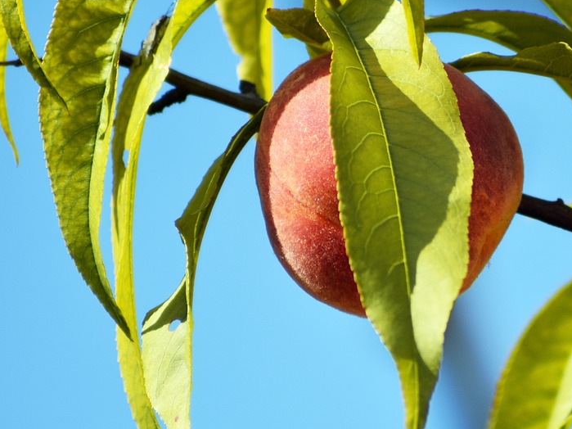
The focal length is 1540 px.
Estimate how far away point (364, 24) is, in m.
0.368
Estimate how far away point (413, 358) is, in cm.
30.6
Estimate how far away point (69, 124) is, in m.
0.355
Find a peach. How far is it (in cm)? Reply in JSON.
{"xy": [316, 181], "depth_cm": 37.1}
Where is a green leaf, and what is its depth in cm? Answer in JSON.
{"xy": [123, 250], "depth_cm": 36.3}
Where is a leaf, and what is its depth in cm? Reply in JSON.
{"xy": [398, 187], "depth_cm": 33.1}
